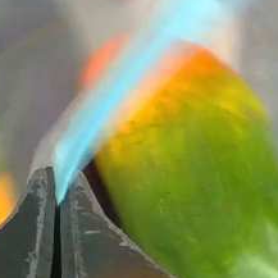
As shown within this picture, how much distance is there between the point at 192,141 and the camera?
190 mm

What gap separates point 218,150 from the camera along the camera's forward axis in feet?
0.622

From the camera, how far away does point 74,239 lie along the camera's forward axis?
0.096m

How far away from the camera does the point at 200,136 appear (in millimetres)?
190

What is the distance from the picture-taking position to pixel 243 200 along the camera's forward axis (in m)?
0.187

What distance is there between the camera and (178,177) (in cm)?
18.7

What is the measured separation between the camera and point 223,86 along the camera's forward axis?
0.195m

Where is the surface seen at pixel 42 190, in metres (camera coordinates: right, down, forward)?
(-0.022, 0.011, 0.122)

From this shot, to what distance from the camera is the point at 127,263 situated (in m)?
0.086

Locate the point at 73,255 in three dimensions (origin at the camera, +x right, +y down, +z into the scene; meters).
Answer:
(-0.011, 0.019, 0.089)

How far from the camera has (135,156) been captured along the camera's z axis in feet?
0.616

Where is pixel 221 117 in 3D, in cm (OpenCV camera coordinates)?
(2.7, -0.8, 19.2)
